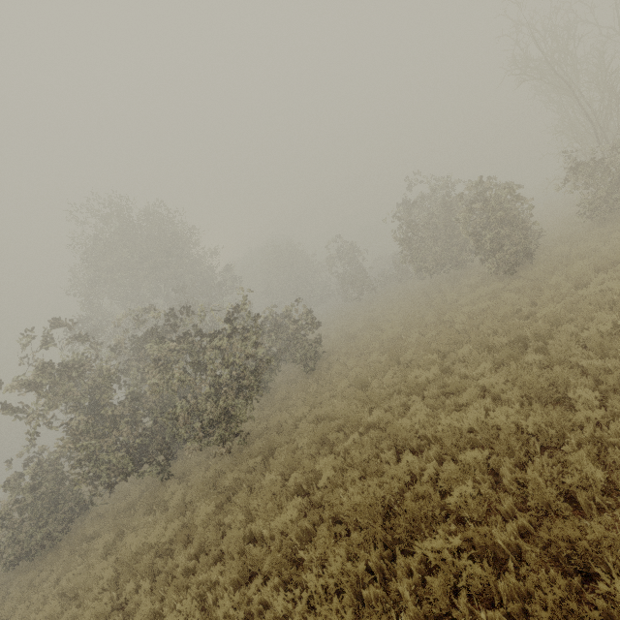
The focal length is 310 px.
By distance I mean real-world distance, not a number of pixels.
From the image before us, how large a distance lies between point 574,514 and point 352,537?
3.16m

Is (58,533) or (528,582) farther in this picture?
(58,533)

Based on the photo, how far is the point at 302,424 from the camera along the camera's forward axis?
35.6ft

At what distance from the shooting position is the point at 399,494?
19.5 ft

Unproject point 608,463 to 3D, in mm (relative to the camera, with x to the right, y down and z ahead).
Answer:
(4071, 2092, 4223)

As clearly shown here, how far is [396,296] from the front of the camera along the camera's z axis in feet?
82.2

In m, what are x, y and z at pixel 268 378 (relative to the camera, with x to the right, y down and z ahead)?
(-2.08, 3.45, 15.68)

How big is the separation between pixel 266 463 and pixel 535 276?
13.0m

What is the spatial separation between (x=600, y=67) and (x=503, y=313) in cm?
1664

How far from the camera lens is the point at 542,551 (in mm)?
3984

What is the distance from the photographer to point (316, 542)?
554 cm

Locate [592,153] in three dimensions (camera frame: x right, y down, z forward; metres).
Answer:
(13.40, -7.42, 14.71)

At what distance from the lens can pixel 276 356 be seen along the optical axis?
16594mm

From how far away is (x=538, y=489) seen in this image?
4.39 meters

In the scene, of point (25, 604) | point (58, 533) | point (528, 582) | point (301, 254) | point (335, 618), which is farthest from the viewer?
point (301, 254)

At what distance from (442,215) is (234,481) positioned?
1850 centimetres

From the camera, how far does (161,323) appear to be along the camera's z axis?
2992cm

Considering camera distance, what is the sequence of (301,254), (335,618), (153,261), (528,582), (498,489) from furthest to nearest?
(301,254)
(153,261)
(498,489)
(335,618)
(528,582)

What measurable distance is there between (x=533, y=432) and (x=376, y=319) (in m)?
16.8

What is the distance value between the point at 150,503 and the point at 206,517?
4431mm

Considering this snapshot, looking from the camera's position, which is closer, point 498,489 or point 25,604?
point 498,489

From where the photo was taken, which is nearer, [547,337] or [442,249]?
[547,337]

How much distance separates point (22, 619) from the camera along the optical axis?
799 centimetres
